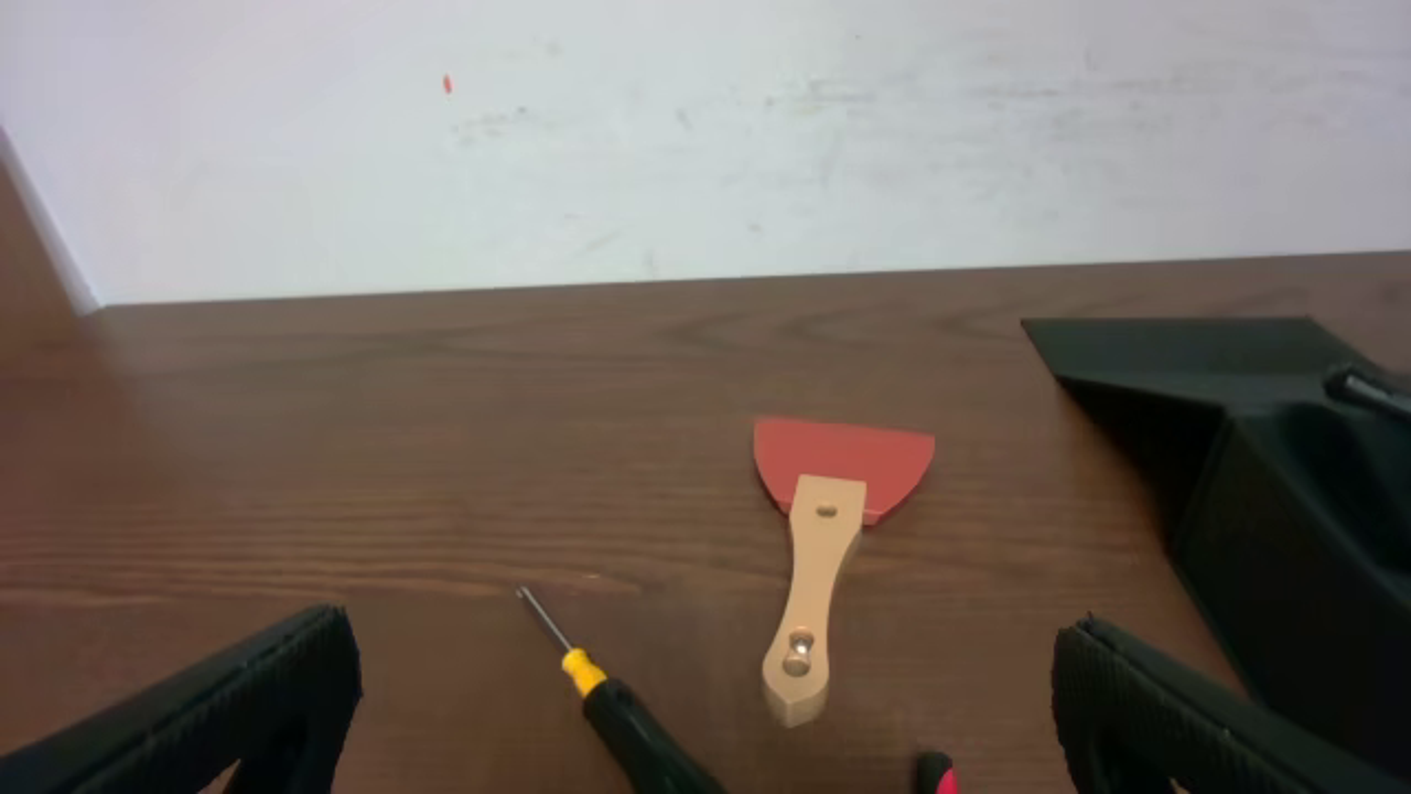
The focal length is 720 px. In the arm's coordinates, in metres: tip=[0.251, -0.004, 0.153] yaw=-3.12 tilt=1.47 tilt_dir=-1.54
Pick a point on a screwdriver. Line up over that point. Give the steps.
Screwdriver: pixel (618, 706)
Spot straight below the gripper: below the picture
Error right in the picture: about -0.040 m
Error up in the picture: about 0.096 m
Picture right, in the arm's axes = (cos(yaw), sin(yaw)) = (cos(-3.12), sin(-3.12)) = (-1.000, -0.022)
Picture up, in the arm's axes = (-sin(yaw), cos(yaw)) = (0.022, -1.000)
Move = error right * picture right + error up * picture up = -0.040 * (-1.000, -0.022) + 0.096 * (0.022, -1.000) = (0.042, -0.095) m
Goal = tip + move = (0.251, -0.004) + (0.042, -0.095) = (0.293, -0.099) m
Distance to move = sqrt(0.042^2 + (-0.095)^2) = 0.104 m
Lined up already (within 0.02 m)? 0.104 >= 0.02, so no
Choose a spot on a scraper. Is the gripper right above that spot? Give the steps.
Scraper: pixel (821, 550)
Spot straight below the gripper: below the picture
Error right in the picture: about 0.042 m
Error up in the picture: about 0.170 m
Picture right, in the arm's axes = (cos(yaw), sin(yaw)) = (cos(-3.12), sin(-3.12)) = (-1.000, -0.022)
Picture up, in the arm's axes = (-sin(yaw), cos(yaw)) = (0.022, -1.000)
Move = error right * picture right + error up * picture up = 0.042 * (-1.000, -0.022) + 0.170 * (0.022, -1.000) = (-0.038, -0.171) m
Goal = tip + move = (0.251, -0.004) + (-0.038, -0.171) = (0.213, -0.175) m
Distance to move = sqrt((-0.038)^2 + (-0.171)^2) = 0.175 m
Lined up (within 0.02 m)? 0.175 >= 0.02, so no
